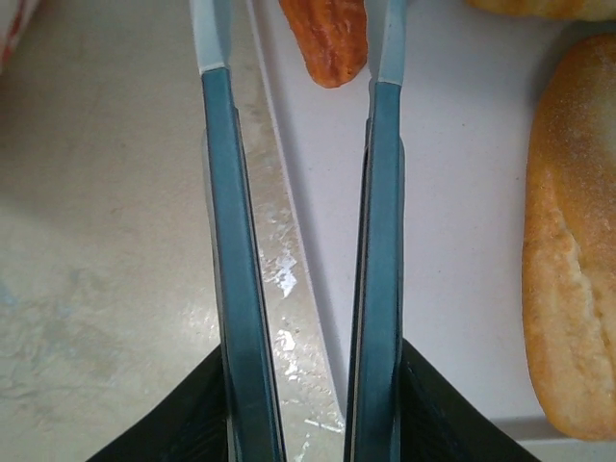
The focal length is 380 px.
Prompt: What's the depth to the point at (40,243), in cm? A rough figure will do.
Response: I'd say 27 cm.

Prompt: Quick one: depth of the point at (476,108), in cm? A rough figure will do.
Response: Estimated at 20 cm.

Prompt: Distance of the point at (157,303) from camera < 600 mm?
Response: Yes

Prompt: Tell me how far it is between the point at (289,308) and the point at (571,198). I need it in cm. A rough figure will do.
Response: Around 16 cm.

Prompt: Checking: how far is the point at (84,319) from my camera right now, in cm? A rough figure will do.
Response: Close to 28 cm.

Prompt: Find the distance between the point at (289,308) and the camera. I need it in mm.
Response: Depth: 246 mm.

